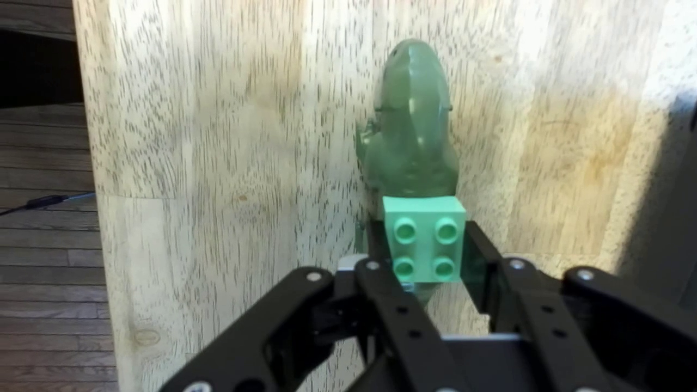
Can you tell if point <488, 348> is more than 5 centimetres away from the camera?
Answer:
yes
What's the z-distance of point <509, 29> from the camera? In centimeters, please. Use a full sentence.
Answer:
The distance from the camera to point <509, 29> comes out to 20.7 centimetres.
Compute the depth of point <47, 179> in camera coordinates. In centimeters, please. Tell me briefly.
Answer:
The camera is separated from point <47, 179> by 110.7 centimetres.
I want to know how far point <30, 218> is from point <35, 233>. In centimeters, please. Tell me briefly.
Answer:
The distance separating point <30, 218> and point <35, 233> is roughly 4.6 centimetres.
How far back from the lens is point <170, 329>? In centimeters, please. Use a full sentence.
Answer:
Seen from the camera, point <170, 329> lies at a depth of 24.1 centimetres.
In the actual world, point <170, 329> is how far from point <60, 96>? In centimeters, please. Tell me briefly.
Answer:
The distance from point <170, 329> to point <60, 96> is 59.1 centimetres.
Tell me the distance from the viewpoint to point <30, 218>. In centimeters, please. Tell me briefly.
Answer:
The camera is separated from point <30, 218> by 113.6 centimetres.
